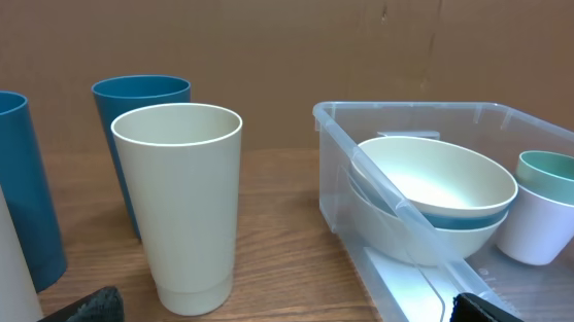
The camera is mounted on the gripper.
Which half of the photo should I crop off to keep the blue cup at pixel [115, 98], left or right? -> right
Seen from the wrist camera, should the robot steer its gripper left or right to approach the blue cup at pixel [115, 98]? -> left
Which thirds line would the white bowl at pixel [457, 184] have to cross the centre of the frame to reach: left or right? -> left
